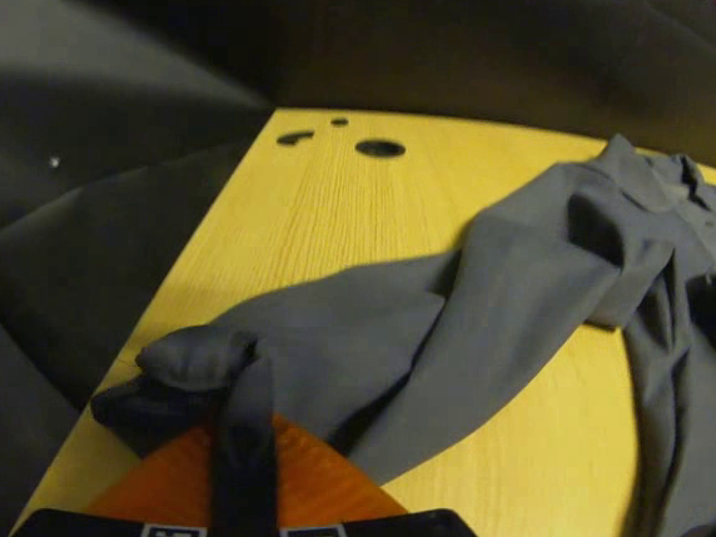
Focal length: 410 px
What's the range from the camera to pixel (180, 92)? Measure in m. Reply in plain English.
The camera is 0.417 meters from pixel (180, 92).
Kindly provide the distance between pixel (103, 517) and pixel (512, 407). Measure in m. Reply in plain English.
I'd say 0.174 meters.
does pixel (103, 517) exceed 0.03 meters in distance from the camera
Yes
Find the depth of pixel (580, 254). Measure in m. Reply in plain English.
Somewhere near 0.258 meters.
Is the camera more than 0.31 meters away from pixel (512, 407)?
No
is the camera less than 0.1 meters away from pixel (548, 426)
No
What's the as-the-crow-flies distance from pixel (580, 254) to pixel (180, 92)? Measure in m. Reply in plain English.
My estimate is 0.472 meters.
need distance pixel (548, 426) to pixel (458, 123)
Measure in m. Reply in plain English.
I'd say 0.453 meters.
